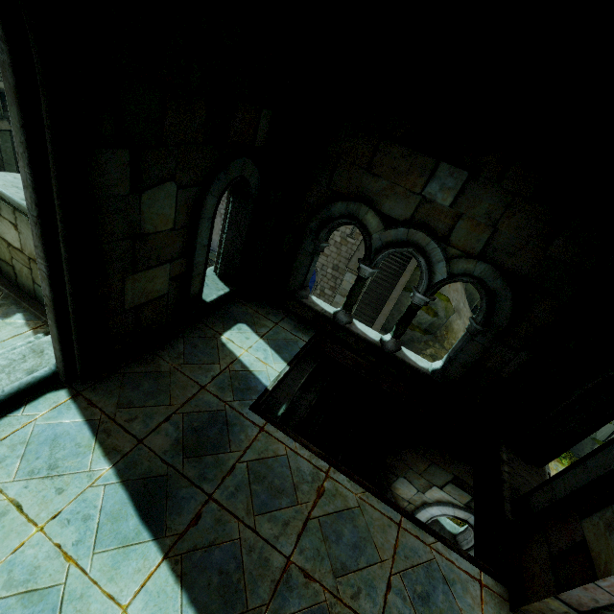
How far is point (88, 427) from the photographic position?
3193 millimetres

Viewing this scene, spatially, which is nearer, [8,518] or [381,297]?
[8,518]

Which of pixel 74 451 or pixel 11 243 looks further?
pixel 11 243

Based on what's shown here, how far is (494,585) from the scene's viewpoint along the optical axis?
3.25 meters

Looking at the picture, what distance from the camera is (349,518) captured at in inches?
130

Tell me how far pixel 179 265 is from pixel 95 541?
2.88m

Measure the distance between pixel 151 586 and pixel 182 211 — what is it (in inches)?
138

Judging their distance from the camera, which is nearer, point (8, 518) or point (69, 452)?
point (8, 518)

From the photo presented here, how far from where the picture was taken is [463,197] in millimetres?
4016

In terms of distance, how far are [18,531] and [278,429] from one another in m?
2.45

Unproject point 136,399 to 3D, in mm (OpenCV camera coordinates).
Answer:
(-1994, 1084, 3596)

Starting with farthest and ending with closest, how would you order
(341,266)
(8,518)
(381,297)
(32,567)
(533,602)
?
(381,297), (341,266), (533,602), (8,518), (32,567)

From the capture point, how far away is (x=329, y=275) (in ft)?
61.8

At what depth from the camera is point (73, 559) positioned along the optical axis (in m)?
2.41

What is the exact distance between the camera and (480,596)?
313cm

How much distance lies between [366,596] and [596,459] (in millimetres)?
2620

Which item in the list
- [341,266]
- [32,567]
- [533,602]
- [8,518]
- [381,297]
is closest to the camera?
[32,567]

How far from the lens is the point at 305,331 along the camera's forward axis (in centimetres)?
564

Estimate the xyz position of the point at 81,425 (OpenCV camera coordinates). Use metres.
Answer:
(-2.34, 1.23, 3.19)

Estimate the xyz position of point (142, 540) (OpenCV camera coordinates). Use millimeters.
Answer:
(-1409, 2000, 2629)

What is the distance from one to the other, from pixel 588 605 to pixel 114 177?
5.53m

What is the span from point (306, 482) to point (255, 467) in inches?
23.6

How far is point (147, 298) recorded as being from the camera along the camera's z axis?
378 centimetres
